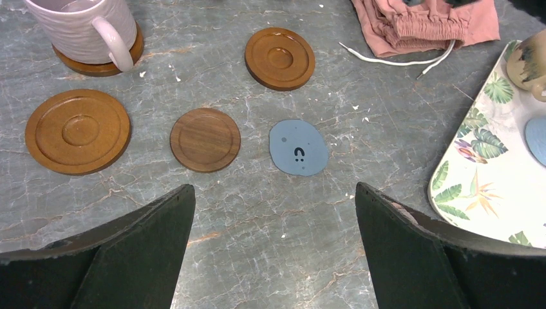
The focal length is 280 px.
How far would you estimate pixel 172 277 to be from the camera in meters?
0.12

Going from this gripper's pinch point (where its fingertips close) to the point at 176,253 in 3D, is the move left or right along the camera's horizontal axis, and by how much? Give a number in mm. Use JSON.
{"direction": "left", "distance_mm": 42}

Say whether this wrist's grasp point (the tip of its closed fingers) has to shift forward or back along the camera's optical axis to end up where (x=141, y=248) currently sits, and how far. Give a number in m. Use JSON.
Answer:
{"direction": "back", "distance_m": 0.059}

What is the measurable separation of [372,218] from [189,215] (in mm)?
88

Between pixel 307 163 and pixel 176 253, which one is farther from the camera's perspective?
pixel 307 163

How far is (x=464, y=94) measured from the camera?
1.624ft

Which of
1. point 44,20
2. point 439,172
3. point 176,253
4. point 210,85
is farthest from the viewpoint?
point 439,172

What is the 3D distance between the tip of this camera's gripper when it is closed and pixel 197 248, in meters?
0.22

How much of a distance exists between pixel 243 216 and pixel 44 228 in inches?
8.49

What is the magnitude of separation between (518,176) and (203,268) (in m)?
0.51

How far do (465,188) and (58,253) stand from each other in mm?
496

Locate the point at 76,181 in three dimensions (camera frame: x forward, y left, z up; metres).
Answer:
(0.320, 0.233, -0.030)

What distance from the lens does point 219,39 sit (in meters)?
0.42

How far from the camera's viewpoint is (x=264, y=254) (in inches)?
13.28

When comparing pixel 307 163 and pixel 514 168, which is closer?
pixel 307 163

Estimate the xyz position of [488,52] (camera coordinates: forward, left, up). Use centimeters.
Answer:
(54.6, -41.9, 20.4)

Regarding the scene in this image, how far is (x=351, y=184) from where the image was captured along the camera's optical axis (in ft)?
1.28

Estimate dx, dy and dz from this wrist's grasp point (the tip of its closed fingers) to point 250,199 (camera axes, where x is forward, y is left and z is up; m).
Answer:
(0.206, 0.032, -0.037)

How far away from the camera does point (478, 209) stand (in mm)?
416

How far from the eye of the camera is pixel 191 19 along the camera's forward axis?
0.42 m

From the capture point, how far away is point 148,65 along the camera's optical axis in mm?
385

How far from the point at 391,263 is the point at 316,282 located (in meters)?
0.27

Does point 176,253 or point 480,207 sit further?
point 480,207

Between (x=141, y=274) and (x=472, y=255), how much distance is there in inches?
3.69

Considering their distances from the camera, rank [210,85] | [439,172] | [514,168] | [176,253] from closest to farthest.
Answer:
[176,253] → [210,85] → [439,172] → [514,168]

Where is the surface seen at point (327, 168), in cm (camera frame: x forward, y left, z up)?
(39.2, -7.0, -1.8)

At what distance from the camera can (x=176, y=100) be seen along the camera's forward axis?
1.237 feet
